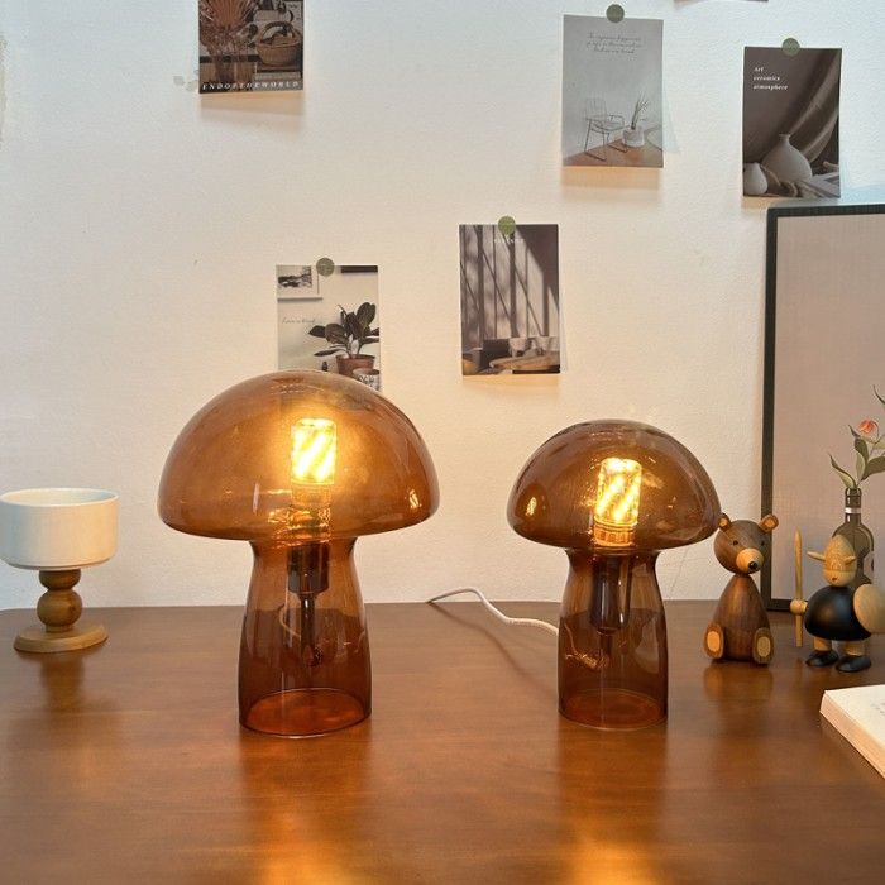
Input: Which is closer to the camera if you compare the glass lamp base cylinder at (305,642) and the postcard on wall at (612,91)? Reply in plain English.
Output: I'd say the glass lamp base cylinder.
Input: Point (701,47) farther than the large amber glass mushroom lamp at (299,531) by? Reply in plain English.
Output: Looks like 35 centimetres.
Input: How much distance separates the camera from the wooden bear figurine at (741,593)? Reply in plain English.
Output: 122 centimetres.
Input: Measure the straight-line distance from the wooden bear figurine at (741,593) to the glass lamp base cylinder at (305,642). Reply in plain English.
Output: Looks like 39 centimetres.
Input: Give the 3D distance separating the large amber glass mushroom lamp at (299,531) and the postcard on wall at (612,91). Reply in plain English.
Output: The distance is about 61 centimetres.
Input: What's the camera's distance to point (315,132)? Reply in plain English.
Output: 138 centimetres.
